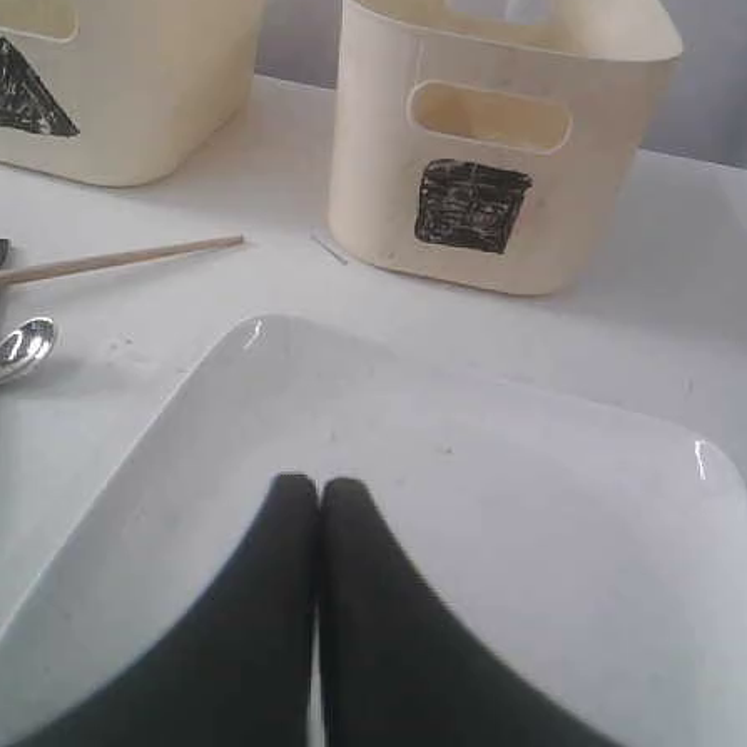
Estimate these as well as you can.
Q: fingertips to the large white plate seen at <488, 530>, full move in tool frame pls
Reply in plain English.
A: The hand-frame displacement from the fingertips to the large white plate seen at <488, 530> is 6.9 cm to the right, 12.5 cm down and 17.9 cm forward.
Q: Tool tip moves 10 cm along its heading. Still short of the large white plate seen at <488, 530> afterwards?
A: yes
